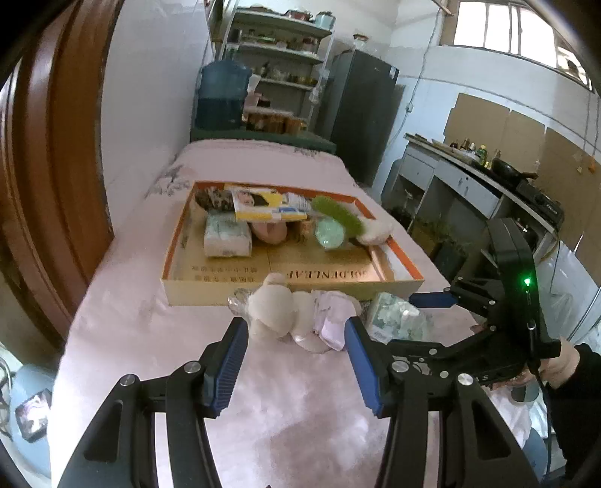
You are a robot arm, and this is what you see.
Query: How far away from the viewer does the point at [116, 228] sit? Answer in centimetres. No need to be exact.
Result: ~25 cm.
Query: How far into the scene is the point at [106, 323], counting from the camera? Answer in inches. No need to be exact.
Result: ~6 in.
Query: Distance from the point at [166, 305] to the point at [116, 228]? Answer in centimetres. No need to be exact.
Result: ~17 cm.
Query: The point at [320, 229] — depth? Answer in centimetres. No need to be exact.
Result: ~30 cm.
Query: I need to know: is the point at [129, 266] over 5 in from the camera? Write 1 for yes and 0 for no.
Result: 1
